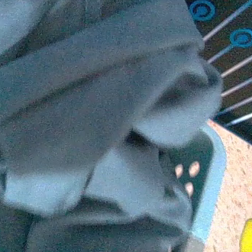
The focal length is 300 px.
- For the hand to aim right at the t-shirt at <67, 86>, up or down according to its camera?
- up
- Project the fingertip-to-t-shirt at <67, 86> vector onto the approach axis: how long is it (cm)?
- 2.4 cm
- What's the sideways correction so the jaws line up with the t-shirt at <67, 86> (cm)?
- left by 0.9 cm
